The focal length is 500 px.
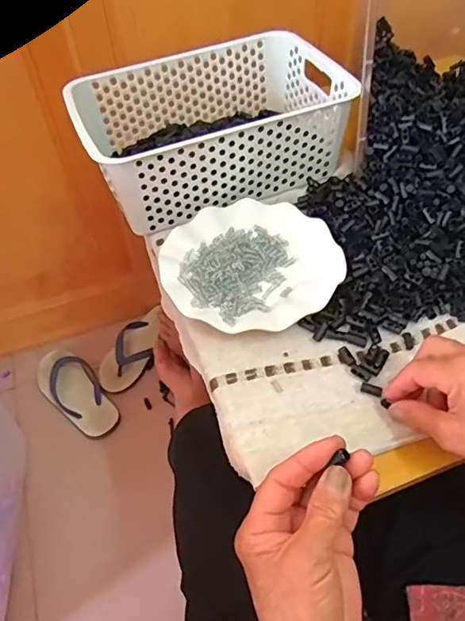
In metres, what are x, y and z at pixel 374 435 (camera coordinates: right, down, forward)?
(0.118, 0.103, 0.411)

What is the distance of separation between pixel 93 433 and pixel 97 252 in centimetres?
35.2

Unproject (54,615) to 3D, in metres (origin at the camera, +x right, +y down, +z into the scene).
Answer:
(-0.277, 0.475, 0.773)

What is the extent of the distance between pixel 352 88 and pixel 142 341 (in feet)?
2.168

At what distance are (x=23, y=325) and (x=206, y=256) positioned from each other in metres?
0.692

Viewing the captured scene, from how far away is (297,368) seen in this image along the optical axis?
17.91 inches

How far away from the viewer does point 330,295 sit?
0.478m

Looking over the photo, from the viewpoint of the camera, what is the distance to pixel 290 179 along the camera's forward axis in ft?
1.972

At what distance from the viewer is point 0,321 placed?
99.8 centimetres

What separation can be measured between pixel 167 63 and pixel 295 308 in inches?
14.71

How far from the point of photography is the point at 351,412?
1.399 feet

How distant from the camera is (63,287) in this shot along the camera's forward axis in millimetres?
1017

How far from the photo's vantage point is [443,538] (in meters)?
0.437

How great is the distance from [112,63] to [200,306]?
1.469 ft

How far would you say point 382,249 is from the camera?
1.689ft

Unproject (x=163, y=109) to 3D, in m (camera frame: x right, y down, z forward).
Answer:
(-0.093, -0.268, 0.664)

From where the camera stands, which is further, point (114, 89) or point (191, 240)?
point (114, 89)

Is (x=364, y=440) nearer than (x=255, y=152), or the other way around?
(x=364, y=440)

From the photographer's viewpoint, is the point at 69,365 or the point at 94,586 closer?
the point at 94,586

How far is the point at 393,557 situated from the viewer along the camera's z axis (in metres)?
0.440

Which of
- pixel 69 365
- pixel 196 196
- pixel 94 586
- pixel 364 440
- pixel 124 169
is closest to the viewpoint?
pixel 364 440

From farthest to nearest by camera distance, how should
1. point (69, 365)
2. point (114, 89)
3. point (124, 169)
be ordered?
point (69, 365), point (114, 89), point (124, 169)

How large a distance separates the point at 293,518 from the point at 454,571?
0.191m
